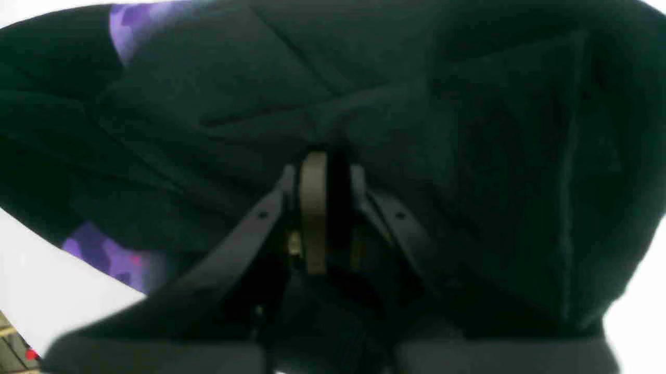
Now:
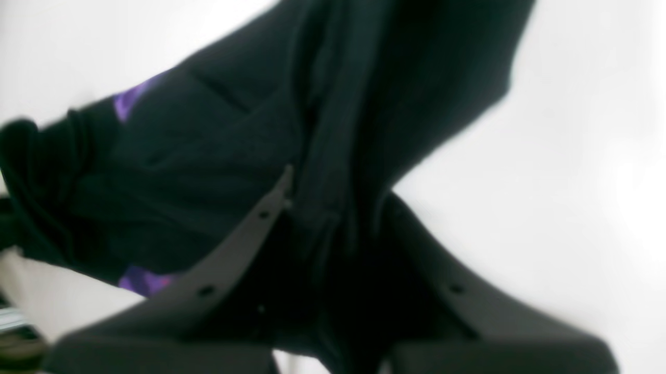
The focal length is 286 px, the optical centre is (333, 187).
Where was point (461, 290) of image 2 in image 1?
on the gripper
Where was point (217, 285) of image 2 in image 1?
on the gripper
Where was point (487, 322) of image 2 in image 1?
on the gripper
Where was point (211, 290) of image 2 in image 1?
on the gripper
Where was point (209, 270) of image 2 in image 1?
on the gripper
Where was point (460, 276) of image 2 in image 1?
on the gripper
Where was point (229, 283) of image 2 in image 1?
on the gripper
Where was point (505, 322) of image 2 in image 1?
on the gripper
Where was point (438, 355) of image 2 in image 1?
on the gripper
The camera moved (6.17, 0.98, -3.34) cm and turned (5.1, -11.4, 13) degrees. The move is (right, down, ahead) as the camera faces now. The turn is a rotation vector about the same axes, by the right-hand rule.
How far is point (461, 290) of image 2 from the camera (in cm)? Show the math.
Match in image 1: it moves with the camera, so can't triangulate
Depth by eye ≈ 5.7 cm
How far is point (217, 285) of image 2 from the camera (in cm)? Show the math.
Match in image 1: it moves with the camera, so can't triangulate
Depth by eye ≈ 5.7 cm
